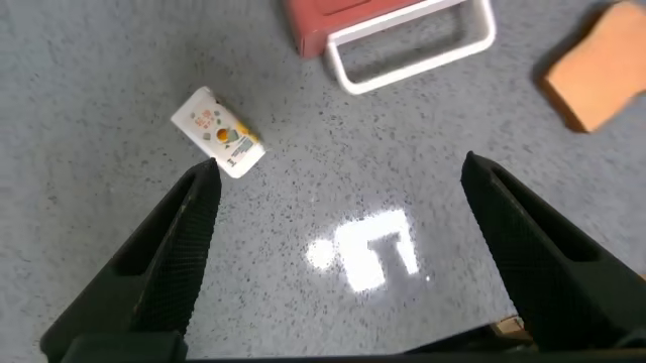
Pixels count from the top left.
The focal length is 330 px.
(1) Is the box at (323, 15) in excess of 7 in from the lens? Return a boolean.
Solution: True
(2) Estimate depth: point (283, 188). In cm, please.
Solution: 34.1 cm
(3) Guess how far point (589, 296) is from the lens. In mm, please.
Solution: 66 mm
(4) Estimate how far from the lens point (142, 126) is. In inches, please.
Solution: 12.8 in
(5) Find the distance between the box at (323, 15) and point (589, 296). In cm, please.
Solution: 24.1 cm
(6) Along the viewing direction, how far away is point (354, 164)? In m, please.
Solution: 0.342 m
